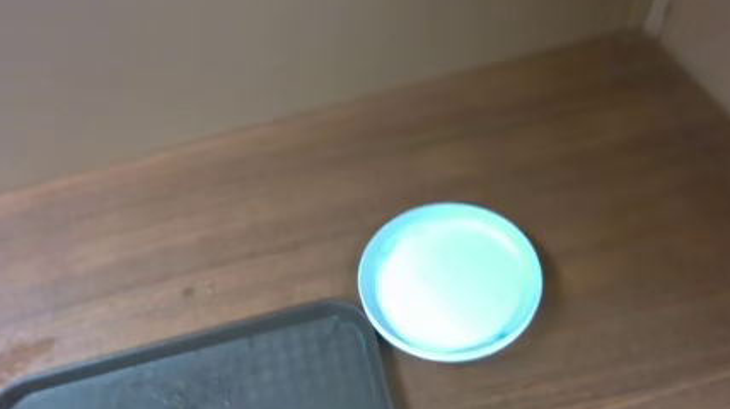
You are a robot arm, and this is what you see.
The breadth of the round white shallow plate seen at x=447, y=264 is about 18.7 cm.
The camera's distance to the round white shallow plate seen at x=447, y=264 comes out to 59.8 cm.
